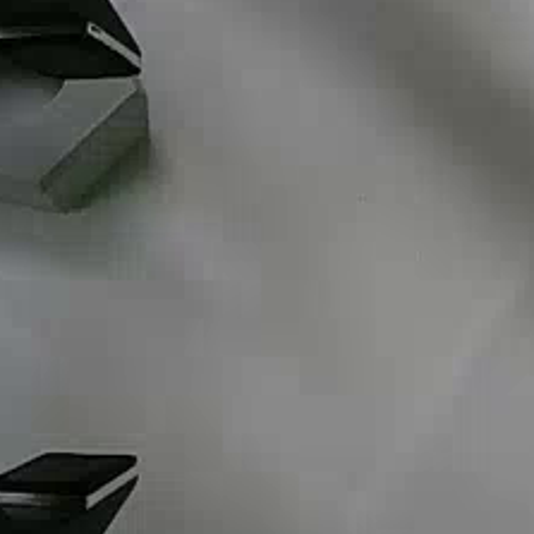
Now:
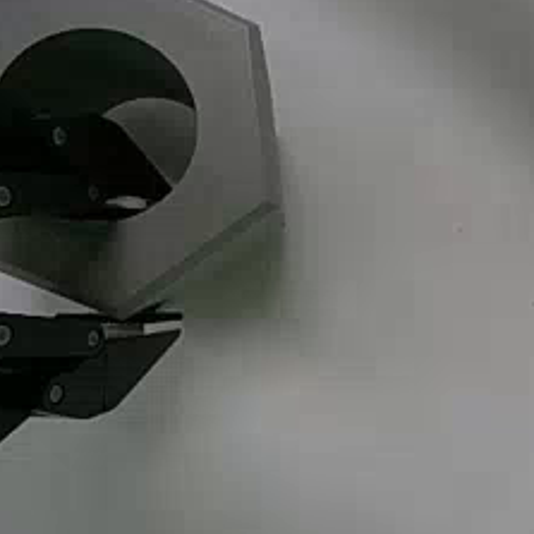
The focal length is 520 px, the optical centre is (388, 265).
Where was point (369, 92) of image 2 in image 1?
[283, 74]
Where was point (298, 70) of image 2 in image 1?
[220, 54]
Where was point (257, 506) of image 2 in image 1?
[195, 417]
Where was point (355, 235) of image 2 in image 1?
[272, 197]
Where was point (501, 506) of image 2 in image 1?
[394, 413]
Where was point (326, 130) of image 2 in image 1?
[246, 107]
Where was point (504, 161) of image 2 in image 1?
[398, 136]
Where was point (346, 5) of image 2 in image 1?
out of view
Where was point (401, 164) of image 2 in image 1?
[311, 137]
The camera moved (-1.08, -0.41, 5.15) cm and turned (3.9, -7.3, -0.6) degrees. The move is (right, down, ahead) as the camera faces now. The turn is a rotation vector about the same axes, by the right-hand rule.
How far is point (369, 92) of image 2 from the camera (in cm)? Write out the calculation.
Same point in image 1: (283, 74)
Lens distortion: small
With the camera's turn undone = (283, 74) rotated by (-3.9, 7.3, 0.6) degrees = (354, 115)
Parallax in y = 115 − 92 = 23 px
Pixels from centre = 115 − 265 = -150 px
Depth = (focal length × move down − pixels from centre × move ahead) ÷ parallax = (520 × (-0.41) − (-150) × 5.15) ÷ 23 = (-213.2 − (-772.5)) ÷ 23 = 559.3 ÷ 23 = 24.3 cm
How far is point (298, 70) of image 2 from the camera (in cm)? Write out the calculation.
Same point in image 1: (220, 54)
Lens distortion: small
With the camera's turn undone = (220, 54) rotated by (-3.9, 7.3, 0.6) degrees = (296, 99)
Parallax in y = 99 − 70 = 29 px
Pixels from centre = 99 − 265 = -166 px
Depth = (focal length × move down − pixels from centre × move ahead) ÷ parallax = (520 × (-0.41) − (-166) × 5.15) ÷ 29 = (-213.2 − (-854.9)) ÷ 29 = 641.7 ÷ 29 = 22.1 cm
